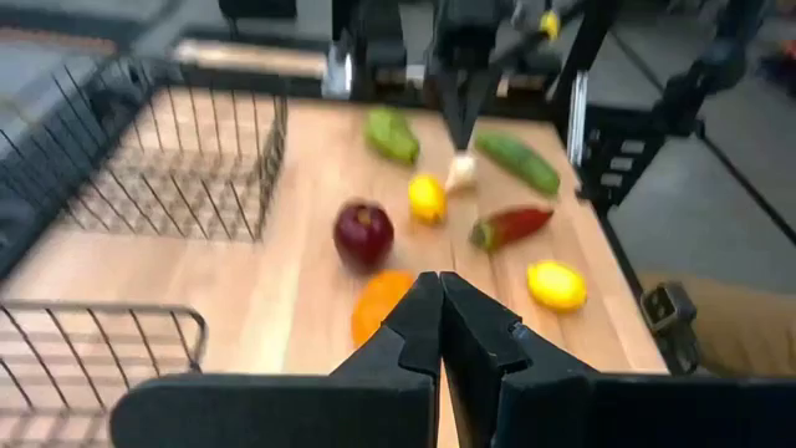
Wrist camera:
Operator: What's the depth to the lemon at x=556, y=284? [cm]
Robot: 45.7 centimetres
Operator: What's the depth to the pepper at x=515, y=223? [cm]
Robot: 53.4 centimetres
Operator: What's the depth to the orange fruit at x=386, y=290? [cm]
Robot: 40.6 centimetres
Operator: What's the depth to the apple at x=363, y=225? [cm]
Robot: 43.4 centimetres
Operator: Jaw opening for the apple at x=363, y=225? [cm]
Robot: 6.5 centimetres
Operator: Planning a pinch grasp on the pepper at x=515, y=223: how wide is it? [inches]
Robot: 1.6 inches
